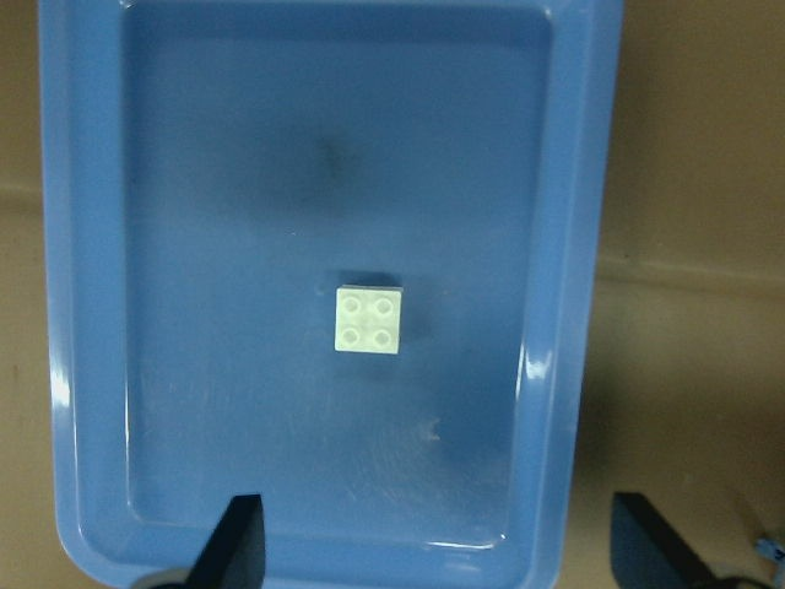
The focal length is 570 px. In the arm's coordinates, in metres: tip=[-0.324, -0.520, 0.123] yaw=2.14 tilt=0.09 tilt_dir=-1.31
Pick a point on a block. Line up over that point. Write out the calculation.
Block: at (366, 309)
Going straight down, the gripper lands at: (443, 379)
Offset right in the image: about -0.037 m
Offset up in the image: about 0.041 m
Image right, in the arm's axes = (cos(yaw), sin(yaw)) = (cos(2.14), sin(2.14)) = (-0.539, 0.842)
Image up, in the arm's axes = (-sin(yaw), cos(yaw)) = (-0.842, -0.539)
Move = offset right * image right + offset up * image up = -0.037 * (-0.539, 0.842) + 0.041 * (-0.842, -0.539) = (-0.015, -0.053) m
Target = tip + move = (-0.324, -0.520) + (-0.015, -0.053) = (-0.339, -0.573) m
Distance to move = sqrt((-0.015)^2 + (-0.053)^2) = 0.055 m
Already lined up (within 0.02 m)? 0.055 >= 0.02, so no
